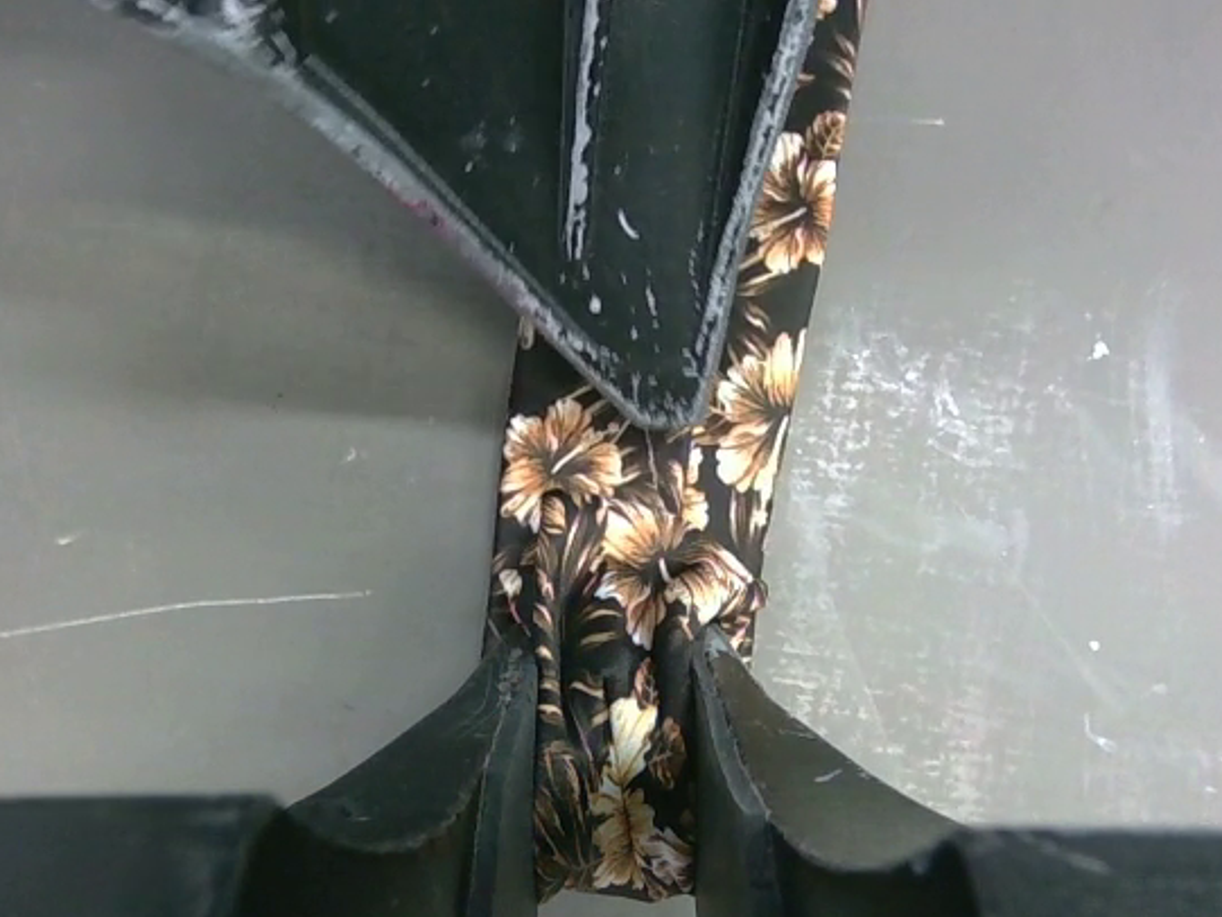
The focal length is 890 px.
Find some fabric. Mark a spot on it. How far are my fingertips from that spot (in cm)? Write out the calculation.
Where the fingertips would meet: at (618, 648), depth ≈ 14.9 cm
Fabric: at (629, 531), depth ≈ 14.7 cm
Forward = object depth − fingertip depth = 14.7 − 14.9 = -0.2 cm
Right of the fingertips ≈ 0.2 cm
Down from the fingertips ≈ -2.0 cm
Straight-line distance = √(forward² + right² + down²) = √((-0.2)² + 0.2² + (-2.0)²) = 2.0 cm
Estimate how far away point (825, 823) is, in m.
0.069
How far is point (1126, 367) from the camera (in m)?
0.163
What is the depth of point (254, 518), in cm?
15.9
